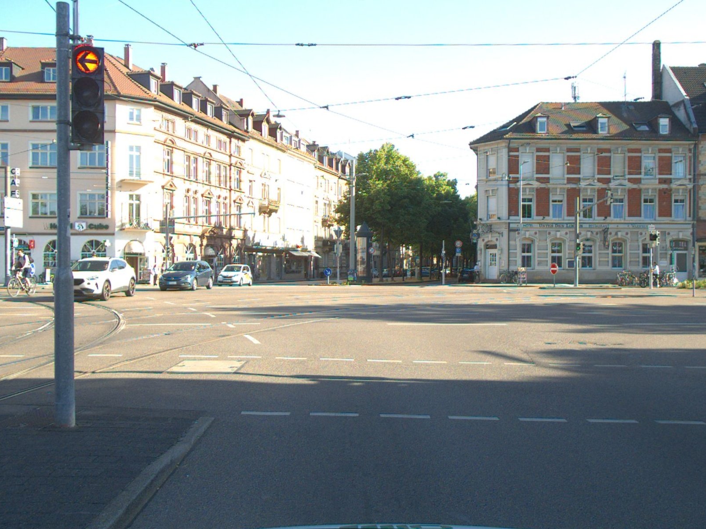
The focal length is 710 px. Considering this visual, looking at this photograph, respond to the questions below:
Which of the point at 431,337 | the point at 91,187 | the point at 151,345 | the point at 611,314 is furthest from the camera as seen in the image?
the point at 91,187

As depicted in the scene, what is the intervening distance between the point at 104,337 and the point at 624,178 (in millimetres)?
52490

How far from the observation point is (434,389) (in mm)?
8420

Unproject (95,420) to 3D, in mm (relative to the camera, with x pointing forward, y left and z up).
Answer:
(6425, 2317, -1337)

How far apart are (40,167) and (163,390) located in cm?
5529

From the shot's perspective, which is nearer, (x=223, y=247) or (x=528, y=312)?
(x=528, y=312)

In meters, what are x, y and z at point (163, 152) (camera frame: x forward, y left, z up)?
(60.62, 16.07, 9.07)

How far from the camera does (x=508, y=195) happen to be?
57775mm

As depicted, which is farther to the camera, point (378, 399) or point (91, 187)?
point (91, 187)

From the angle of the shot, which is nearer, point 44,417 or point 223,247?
point 44,417

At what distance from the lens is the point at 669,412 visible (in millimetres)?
7408

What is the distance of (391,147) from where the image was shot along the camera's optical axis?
231 feet

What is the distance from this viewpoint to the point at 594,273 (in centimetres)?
5768

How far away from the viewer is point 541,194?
2275 inches

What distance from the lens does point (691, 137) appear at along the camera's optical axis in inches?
2258

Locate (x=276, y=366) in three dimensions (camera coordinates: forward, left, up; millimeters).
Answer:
(9910, 1068, -1346)

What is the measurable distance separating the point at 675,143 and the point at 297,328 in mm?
51929

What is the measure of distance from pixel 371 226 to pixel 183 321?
53.9 metres

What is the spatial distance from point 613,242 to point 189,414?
186 ft

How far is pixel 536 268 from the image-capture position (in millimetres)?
57652

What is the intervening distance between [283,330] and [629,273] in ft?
144

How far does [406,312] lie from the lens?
19902mm

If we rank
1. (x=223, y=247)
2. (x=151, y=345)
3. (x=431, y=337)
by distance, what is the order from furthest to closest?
(x=223, y=247) > (x=431, y=337) > (x=151, y=345)
